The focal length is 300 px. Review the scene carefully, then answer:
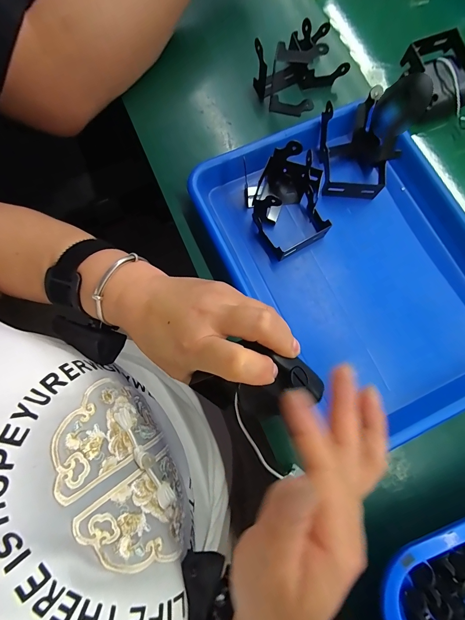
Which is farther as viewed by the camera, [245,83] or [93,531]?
[245,83]

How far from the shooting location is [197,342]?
0.595ft

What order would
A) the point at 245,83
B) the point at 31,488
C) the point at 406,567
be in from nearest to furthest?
the point at 31,488
the point at 406,567
the point at 245,83

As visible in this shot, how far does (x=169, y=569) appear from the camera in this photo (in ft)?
0.626

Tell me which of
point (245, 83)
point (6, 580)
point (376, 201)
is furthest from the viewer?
point (245, 83)

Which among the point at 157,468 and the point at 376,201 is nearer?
the point at 157,468

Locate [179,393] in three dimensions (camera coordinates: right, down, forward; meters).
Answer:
(-0.062, 0.097, 0.343)

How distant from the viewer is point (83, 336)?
250 mm

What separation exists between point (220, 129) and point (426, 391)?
1.196 feet

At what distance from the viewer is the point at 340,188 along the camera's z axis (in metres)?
0.317

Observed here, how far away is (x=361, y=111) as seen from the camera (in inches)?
13.03

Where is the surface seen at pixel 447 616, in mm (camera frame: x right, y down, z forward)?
(175, 249, 240)

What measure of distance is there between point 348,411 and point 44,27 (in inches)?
16.54

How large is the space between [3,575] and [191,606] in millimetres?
122

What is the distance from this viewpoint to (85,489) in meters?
0.189

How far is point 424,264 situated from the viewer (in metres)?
0.334

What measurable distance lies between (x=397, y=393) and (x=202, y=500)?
21.7 cm

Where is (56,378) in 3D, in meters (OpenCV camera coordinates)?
(-0.121, 0.047, 0.202)

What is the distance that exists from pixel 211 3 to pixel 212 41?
5.3 cm

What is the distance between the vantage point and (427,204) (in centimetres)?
32.1

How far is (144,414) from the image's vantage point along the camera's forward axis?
253 mm

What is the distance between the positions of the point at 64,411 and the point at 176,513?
11.2cm

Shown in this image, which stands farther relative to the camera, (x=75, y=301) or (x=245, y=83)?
(x=245, y=83)
